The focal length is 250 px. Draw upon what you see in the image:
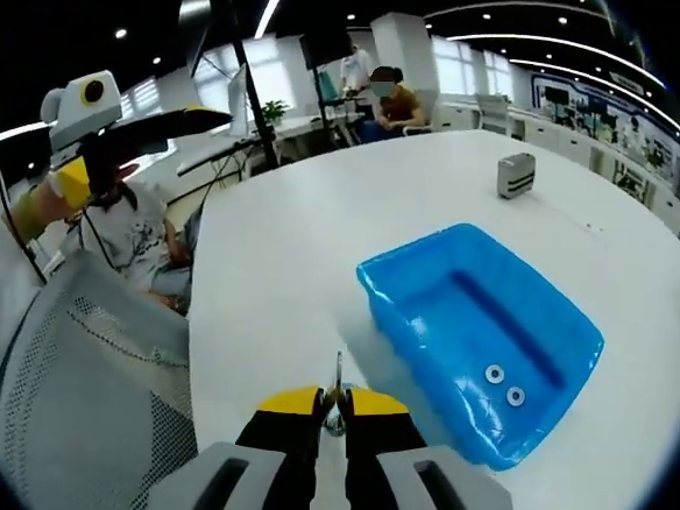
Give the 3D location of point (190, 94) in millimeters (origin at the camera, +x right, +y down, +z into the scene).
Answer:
(-2298, -2574, 2721)

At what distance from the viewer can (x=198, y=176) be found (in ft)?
11.286

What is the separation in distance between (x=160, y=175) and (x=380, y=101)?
3570 mm

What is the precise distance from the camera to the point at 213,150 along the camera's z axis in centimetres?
66.0

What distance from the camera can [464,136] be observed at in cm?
76.0

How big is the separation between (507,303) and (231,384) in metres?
0.241

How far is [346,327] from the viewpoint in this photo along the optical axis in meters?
0.202

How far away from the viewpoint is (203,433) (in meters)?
0.130

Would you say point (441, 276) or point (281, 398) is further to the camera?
point (441, 276)

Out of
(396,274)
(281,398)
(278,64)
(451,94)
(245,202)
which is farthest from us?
(451,94)

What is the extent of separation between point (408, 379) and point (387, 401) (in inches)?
3.32

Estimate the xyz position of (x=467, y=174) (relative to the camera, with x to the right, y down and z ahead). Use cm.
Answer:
(26.7, -17.2, 44.6)

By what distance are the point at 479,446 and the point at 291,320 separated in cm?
18.3

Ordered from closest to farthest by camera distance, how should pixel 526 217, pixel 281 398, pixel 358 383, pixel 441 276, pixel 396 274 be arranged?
1. pixel 281 398
2. pixel 358 383
3. pixel 396 274
4. pixel 441 276
5. pixel 526 217

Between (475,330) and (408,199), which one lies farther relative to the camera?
(408,199)

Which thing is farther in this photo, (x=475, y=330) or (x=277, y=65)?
(x=277, y=65)

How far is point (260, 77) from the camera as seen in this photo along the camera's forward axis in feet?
9.864

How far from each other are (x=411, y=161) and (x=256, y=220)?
383 millimetres

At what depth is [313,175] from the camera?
0.555m

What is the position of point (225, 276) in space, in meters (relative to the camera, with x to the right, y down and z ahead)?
(-0.146, 0.026, 0.290)

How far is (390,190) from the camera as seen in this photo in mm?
415

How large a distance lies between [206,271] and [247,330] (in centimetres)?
14.2

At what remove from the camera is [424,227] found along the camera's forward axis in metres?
0.306
